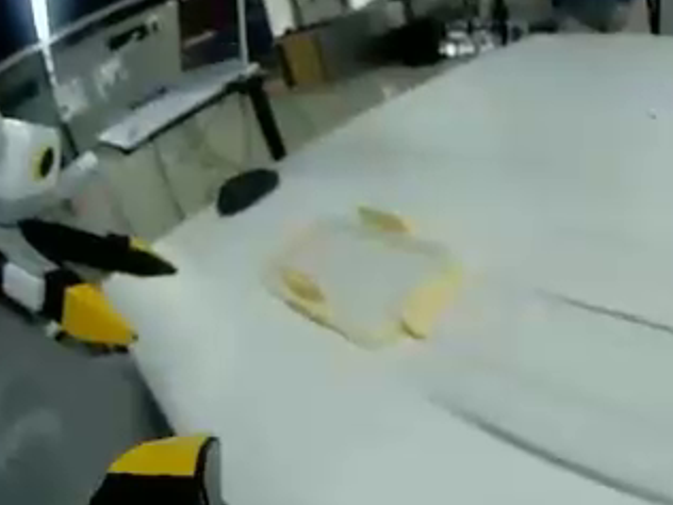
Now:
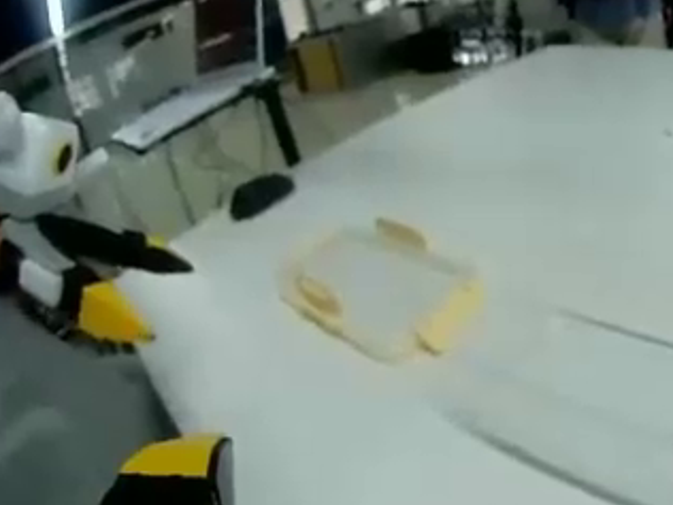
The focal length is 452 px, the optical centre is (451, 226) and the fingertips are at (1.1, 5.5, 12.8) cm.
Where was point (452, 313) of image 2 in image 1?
[435, 297]
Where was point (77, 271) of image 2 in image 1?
[60, 274]
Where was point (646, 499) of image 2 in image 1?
[640, 483]
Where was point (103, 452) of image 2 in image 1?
[96, 453]
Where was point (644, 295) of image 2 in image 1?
[628, 276]
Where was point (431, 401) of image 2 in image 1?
[416, 386]
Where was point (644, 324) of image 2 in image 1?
[628, 305]
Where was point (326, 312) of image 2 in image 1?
[311, 301]
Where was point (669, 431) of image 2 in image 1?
[661, 416]
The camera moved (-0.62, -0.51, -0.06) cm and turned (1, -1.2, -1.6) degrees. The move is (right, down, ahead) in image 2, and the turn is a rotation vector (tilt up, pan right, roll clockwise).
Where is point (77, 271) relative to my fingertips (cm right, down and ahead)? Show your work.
Match in image 1: (60, 274)
Lens distortion: too large to triangulate
Estimated depth ≈ 20.9 cm
Right of the camera ≈ -23.4 cm
Down from the camera ≈ 2.8 cm
Offset = (right, down, depth) - fingertips = (-23.4, 2.8, 20.9) - (1.1, 5.5, 12.8) = (-24.5, -2.7, 8.1) cm
Between the fingers? no
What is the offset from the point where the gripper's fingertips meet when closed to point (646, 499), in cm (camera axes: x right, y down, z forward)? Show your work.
Match in image 1: (640, 483)
Lens distortion: too large to triangulate
Estimated depth ≈ 17.6 cm
Right of the camera ≈ 9.5 cm
Down from the camera ≈ 13.3 cm
Offset = (right, down, depth) - fingertips = (9.5, 13.3, 17.6) - (1.1, 5.5, 12.8) = (8.4, 7.8, 4.8) cm
Between the fingers? no
